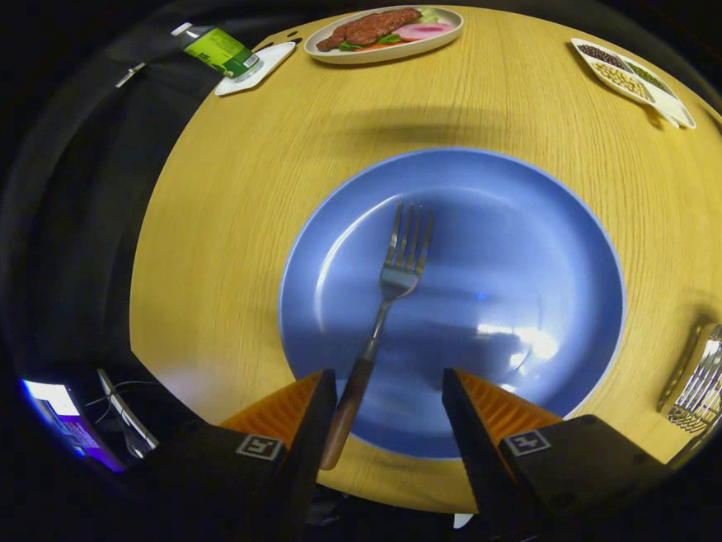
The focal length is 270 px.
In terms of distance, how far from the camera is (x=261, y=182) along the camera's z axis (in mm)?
236

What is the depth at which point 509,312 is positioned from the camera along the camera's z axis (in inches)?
5.52

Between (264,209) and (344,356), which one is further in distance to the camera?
(264,209)

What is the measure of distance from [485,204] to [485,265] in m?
0.043

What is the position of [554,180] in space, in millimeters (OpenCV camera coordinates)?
(102, -57, 110)

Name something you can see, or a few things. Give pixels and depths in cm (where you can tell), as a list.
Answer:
- fork (383,310): 16.4 cm
- blue plate (515,236): 14.2 cm
- wire cutlery holder (717,372)

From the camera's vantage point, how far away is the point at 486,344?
14.3 centimetres

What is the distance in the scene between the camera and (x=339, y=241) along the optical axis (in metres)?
0.175

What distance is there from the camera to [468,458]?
0.254 ft

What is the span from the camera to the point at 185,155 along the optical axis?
31.9 centimetres

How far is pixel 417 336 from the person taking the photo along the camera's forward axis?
0.158 metres

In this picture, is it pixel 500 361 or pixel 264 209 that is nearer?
pixel 500 361

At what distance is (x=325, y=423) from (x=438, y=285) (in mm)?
110

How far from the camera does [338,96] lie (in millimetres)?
218

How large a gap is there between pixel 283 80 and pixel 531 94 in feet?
0.968

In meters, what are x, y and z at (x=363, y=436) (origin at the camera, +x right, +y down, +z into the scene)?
(-0.001, 0.119, 0.139)

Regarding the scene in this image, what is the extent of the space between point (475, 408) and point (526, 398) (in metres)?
0.065

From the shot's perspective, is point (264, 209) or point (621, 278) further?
point (264, 209)
